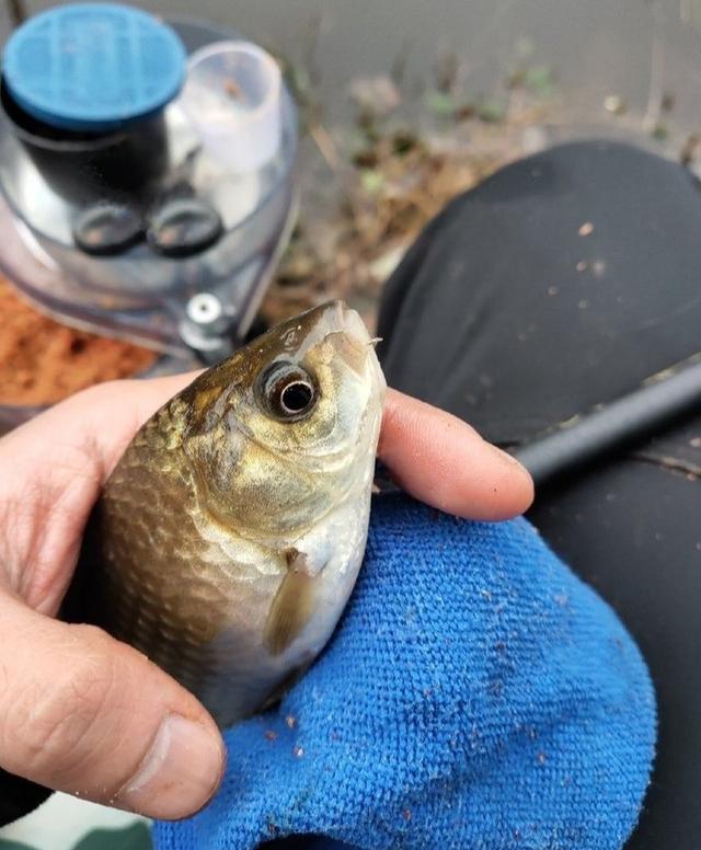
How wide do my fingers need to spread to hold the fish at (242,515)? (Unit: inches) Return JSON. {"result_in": 2.2}
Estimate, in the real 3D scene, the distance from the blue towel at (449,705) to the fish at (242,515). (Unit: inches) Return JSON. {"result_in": 2.3}
